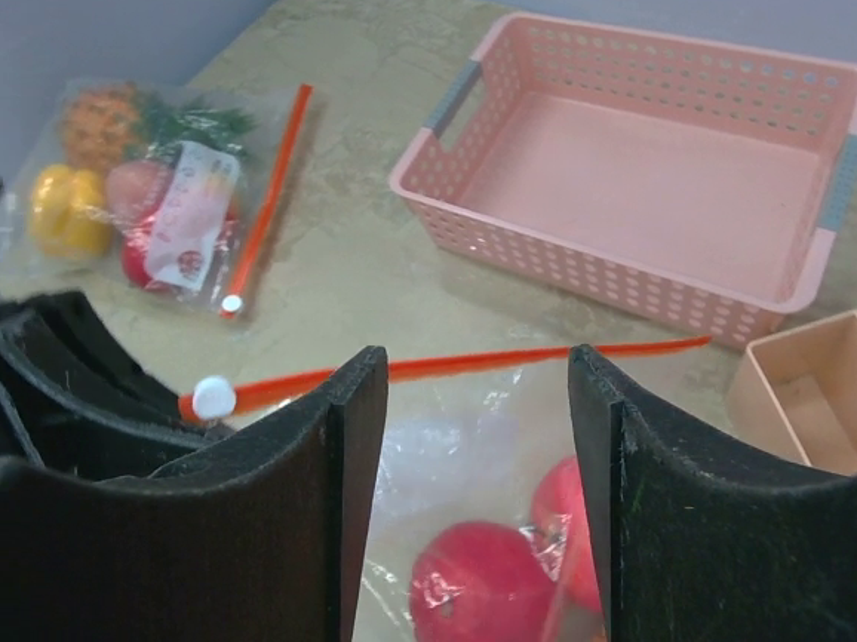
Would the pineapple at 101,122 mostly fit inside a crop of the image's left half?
Yes.

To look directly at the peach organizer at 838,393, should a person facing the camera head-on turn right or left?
Left.

